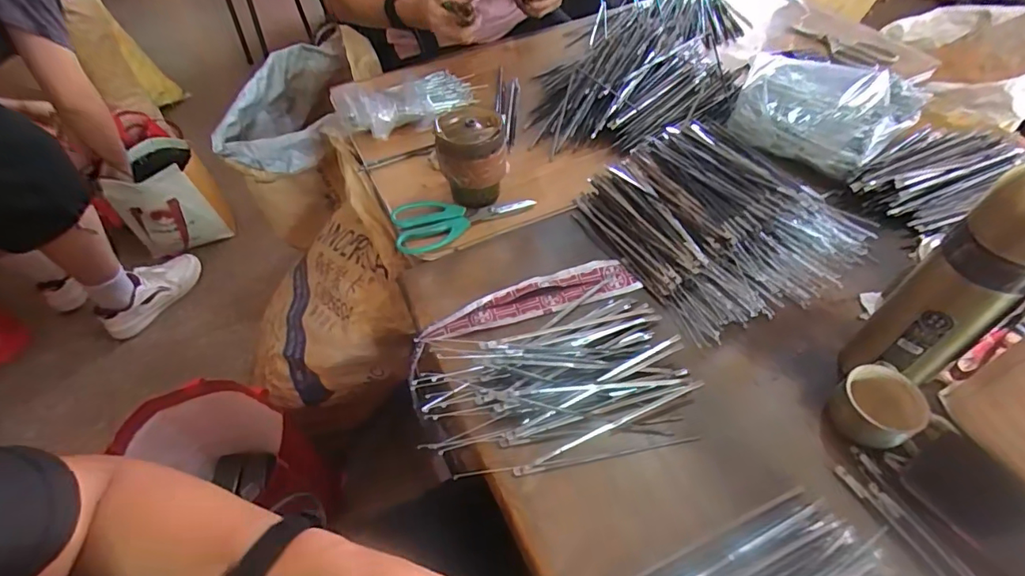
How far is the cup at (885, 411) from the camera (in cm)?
43.2
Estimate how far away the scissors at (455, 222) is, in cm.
63.1
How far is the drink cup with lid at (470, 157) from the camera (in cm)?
62.4
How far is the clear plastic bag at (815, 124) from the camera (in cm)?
69.8
